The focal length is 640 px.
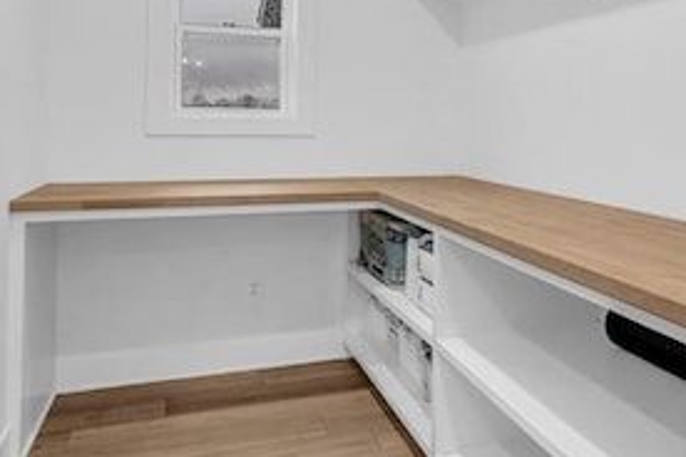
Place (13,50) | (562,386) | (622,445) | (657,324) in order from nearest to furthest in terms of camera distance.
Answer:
(657,324)
(622,445)
(562,386)
(13,50)

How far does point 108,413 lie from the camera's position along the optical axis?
2589 mm

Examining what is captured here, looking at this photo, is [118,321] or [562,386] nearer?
[562,386]

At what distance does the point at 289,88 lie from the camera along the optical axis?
9.24 ft

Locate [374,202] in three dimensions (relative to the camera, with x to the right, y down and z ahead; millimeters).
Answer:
(129, -112, 2374)

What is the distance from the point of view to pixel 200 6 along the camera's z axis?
109 inches

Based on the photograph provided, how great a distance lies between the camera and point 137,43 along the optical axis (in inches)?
102

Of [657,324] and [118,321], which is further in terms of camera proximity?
[118,321]

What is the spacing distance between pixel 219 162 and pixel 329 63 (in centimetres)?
63

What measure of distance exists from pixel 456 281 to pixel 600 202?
542 millimetres

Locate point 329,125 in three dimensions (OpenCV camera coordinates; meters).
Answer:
(-0.05, -0.47, 2.81)

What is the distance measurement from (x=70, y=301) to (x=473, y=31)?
1997 millimetres

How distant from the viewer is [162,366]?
2.85 meters

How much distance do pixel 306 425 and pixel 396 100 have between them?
139 cm

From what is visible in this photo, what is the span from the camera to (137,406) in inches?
104

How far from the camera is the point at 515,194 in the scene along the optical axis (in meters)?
2.23

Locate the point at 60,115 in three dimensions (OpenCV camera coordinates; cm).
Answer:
(-106, -46, 258)

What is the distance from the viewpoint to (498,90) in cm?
254

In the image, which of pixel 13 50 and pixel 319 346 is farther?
pixel 319 346

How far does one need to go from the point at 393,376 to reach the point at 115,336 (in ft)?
3.73

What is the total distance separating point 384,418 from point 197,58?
5.46ft

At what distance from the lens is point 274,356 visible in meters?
2.94

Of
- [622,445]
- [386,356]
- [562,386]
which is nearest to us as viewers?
[622,445]
